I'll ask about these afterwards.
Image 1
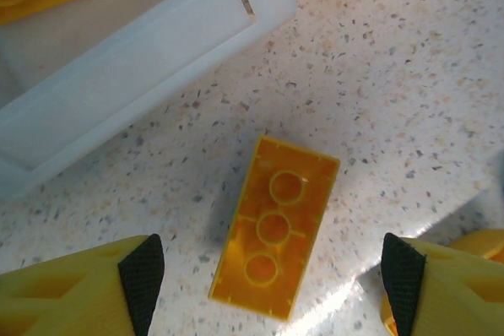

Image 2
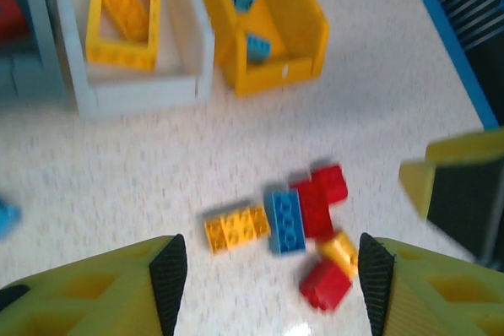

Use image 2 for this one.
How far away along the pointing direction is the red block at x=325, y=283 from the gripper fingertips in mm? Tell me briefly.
Roughly 157 mm.
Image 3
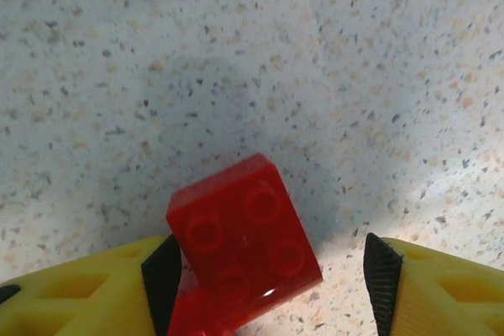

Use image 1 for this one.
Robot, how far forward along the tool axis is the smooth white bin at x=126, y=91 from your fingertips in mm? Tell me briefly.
Close to 31 mm.
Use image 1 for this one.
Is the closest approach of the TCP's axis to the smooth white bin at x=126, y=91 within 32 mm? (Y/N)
N
